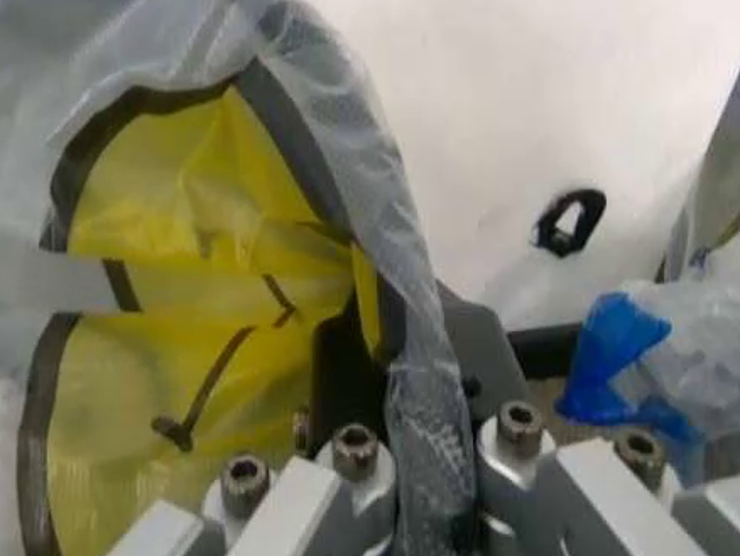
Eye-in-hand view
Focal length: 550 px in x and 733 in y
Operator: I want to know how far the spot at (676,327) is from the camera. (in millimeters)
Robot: approx. 384 mm
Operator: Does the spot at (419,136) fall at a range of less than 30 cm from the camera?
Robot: no
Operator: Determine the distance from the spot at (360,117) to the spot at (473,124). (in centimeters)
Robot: approx. 30.0 cm
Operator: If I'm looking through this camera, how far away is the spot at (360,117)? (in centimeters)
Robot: approx. 11.0 cm
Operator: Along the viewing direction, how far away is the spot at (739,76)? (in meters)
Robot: approx. 0.419 m
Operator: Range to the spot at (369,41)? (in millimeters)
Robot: approx. 352 mm
